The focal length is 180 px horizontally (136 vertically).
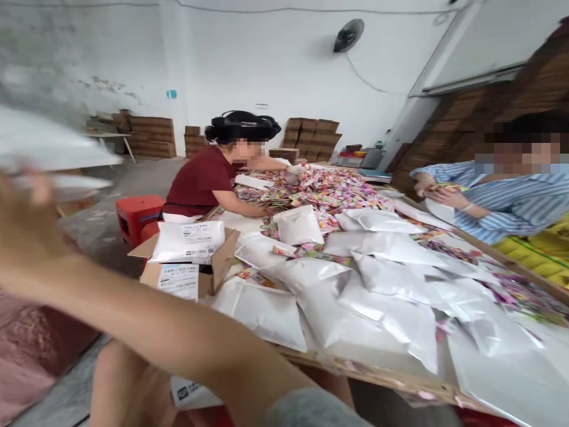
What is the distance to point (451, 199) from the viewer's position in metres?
1.02

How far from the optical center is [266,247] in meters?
0.64

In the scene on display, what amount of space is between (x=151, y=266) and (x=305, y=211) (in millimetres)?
558

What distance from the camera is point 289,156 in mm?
2113

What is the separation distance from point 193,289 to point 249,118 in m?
0.79

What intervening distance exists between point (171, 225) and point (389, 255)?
615 millimetres

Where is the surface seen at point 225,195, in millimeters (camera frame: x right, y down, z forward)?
(-252, -101, 747)

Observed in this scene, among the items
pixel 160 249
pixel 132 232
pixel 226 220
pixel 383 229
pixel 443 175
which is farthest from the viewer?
pixel 443 175

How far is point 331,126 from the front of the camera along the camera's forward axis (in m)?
4.35

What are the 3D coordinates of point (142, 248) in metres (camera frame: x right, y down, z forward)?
(-0.371, 0.125, 0.417)

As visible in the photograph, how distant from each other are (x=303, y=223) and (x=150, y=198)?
1.09 m

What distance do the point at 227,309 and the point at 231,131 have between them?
2.592ft

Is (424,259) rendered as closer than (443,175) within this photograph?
Yes

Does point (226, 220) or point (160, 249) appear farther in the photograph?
point (226, 220)

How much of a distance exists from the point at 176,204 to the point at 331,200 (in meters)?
0.76

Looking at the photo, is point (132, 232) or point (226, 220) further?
point (132, 232)

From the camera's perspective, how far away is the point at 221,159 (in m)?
0.70

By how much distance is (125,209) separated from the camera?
1.05 m

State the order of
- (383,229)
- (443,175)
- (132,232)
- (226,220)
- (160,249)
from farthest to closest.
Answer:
1. (443,175)
2. (132,232)
3. (226,220)
4. (383,229)
5. (160,249)

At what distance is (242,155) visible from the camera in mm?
808

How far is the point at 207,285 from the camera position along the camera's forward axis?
1.279ft

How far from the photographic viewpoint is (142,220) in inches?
41.13

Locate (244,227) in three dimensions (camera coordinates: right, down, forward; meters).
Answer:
(-0.178, 0.083, 0.785)
